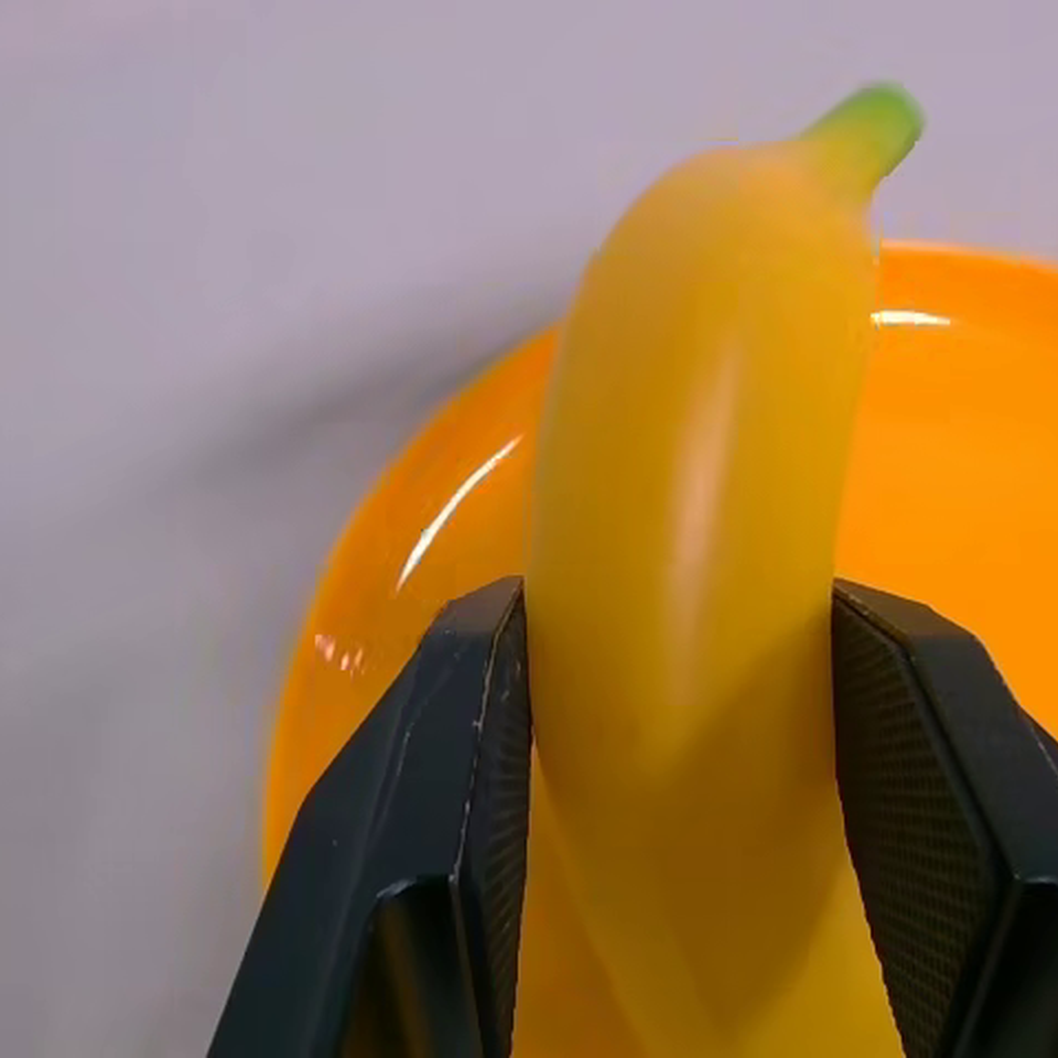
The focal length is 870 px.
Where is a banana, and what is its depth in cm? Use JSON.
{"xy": [706, 574], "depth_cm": 8.5}
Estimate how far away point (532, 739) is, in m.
0.093
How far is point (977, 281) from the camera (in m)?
0.173
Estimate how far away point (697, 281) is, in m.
0.090
